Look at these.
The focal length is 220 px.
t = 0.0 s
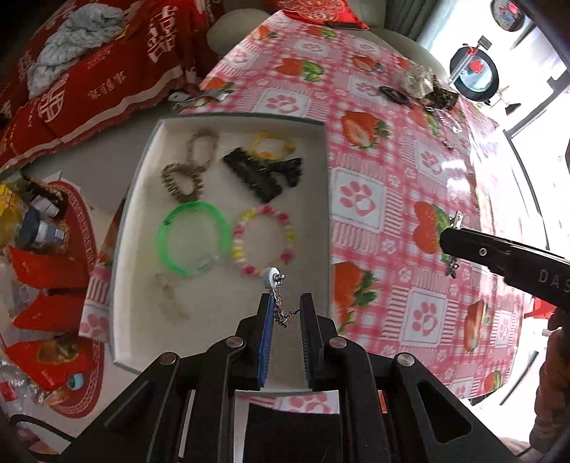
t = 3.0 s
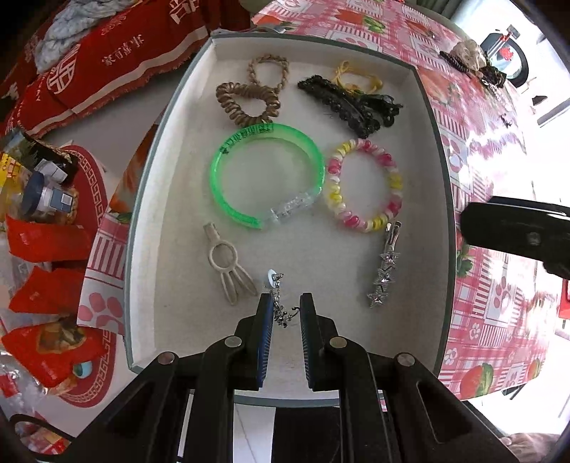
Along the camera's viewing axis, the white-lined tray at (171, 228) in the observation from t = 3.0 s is 5.6 inches out.
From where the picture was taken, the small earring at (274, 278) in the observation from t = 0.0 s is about 5.4 inches away.
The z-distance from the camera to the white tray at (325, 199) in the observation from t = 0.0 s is 8.5 inches.
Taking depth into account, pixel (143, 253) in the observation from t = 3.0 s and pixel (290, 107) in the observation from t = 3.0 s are 6.2 inches apart.
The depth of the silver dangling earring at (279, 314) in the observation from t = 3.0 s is 5.3 inches.
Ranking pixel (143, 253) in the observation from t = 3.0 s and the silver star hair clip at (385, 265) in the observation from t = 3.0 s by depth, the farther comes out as the silver star hair clip at (385, 265) in the observation from t = 3.0 s.
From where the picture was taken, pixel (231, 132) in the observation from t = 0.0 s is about 9.7 inches away.
